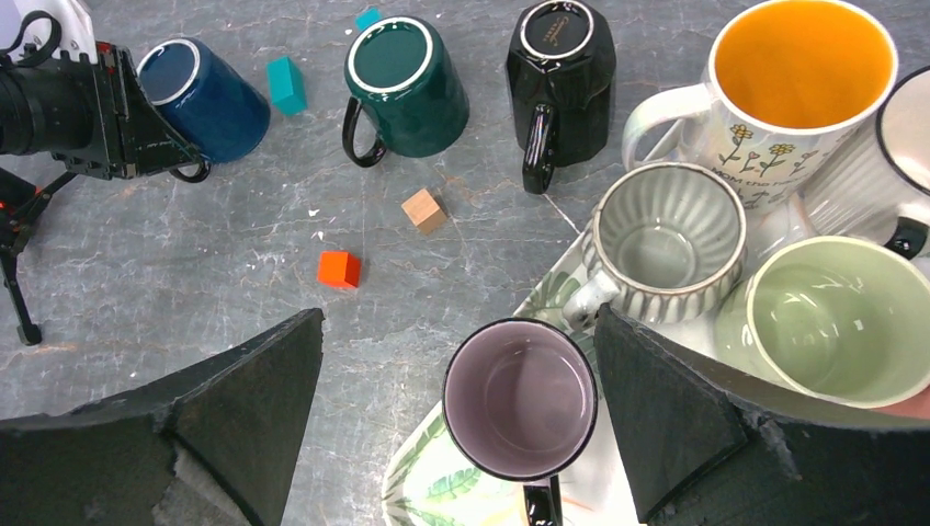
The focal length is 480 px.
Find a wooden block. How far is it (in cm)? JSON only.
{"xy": [421, 207], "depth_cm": 38.9}
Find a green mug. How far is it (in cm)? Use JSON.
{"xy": [401, 77], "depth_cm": 35.5}
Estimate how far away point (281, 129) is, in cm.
47.9
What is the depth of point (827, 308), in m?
0.306
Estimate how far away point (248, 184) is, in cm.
47.0
